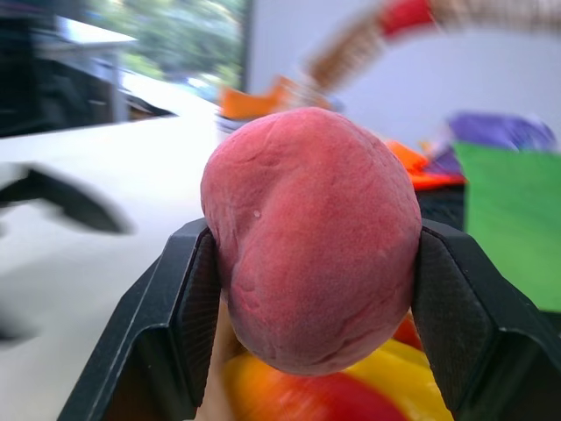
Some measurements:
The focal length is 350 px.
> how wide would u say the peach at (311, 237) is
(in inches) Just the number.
2.0
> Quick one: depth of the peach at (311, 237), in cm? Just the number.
7.3
